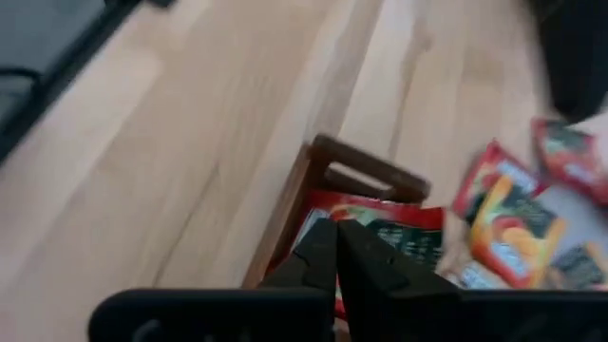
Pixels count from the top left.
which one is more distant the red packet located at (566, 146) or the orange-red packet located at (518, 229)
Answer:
the red packet
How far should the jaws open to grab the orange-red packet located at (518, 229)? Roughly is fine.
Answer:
0.06 meters
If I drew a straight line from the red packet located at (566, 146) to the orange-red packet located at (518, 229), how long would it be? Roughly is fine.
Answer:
0.11 meters
